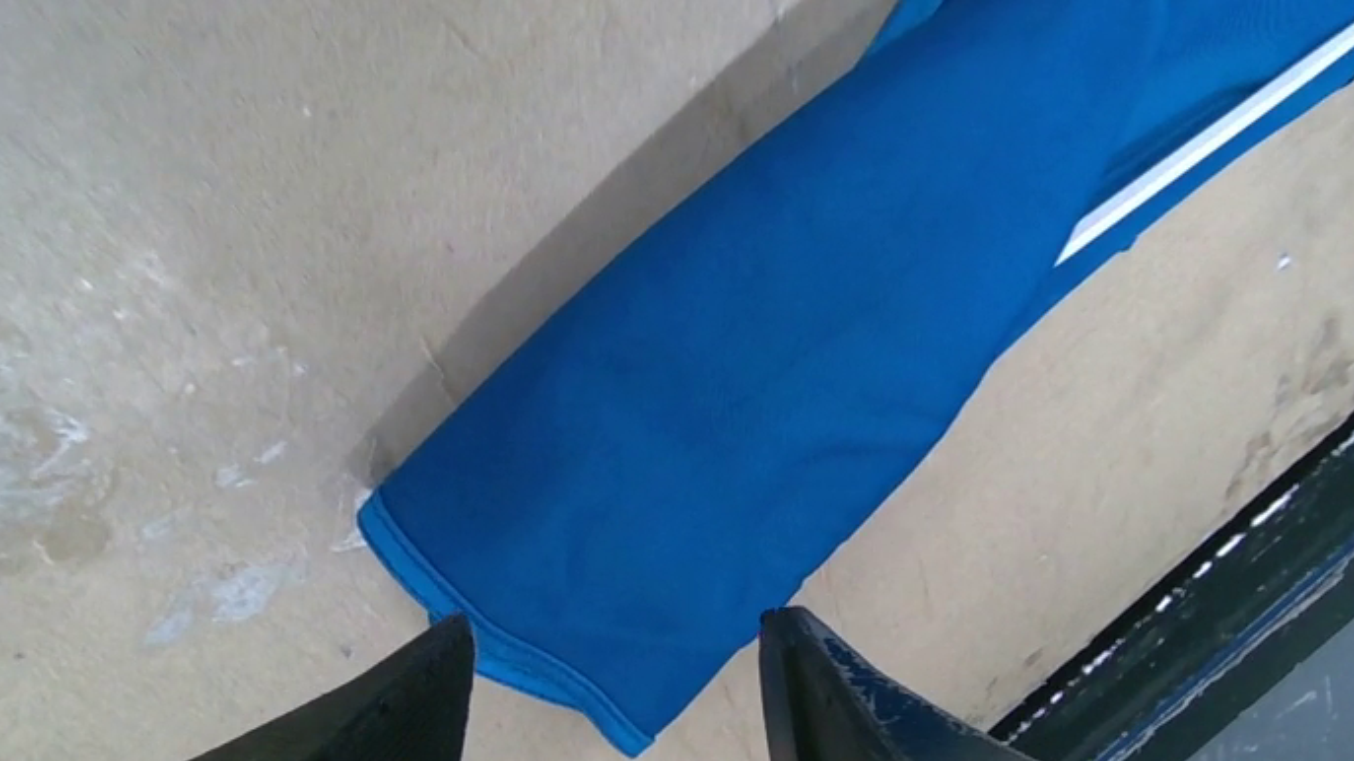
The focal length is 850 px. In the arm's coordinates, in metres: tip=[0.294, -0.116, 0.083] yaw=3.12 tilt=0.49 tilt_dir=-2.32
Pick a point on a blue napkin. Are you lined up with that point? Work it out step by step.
Blue napkin: pixel (694, 432)
Spot straight below the gripper: (568, 504)
Offset right in the picture ≈ 0.031 m
Offset up in the picture ≈ 0.012 m
Picture right, in the arm's axes = (cos(yaw), sin(yaw)) = (cos(3.12), sin(3.12)) = (-1.000, 0.022)
Picture up, in the arm's axes = (-sin(yaw), cos(yaw)) = (-0.022, -1.000)
Move = offset right × picture right + offset up × picture up = 0.031 × (-1.000, 0.022) + 0.012 × (-0.022, -1.000) = (-0.031, -0.011) m
New position = tip + move = (0.294, -0.116) + (-0.031, -0.011) = (0.263, -0.127) m
Distance to move = √((-0.031)² + (-0.011)²) = 0.033 m
Lined up (within 0.02 m)? 0.033 ≥ 0.02, so no
